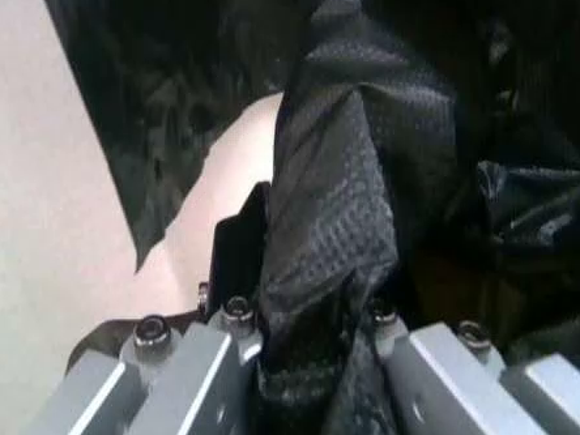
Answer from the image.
Of pixel (248, 131) and pixel (51, 34), the one with the larger depth is pixel (248, 131).
Out of pixel (171, 276) and pixel (216, 81), the one further from the camera is pixel (171, 276).
The distance from the camera to pixel (64, 143) comes out to 28.1 centimetres.
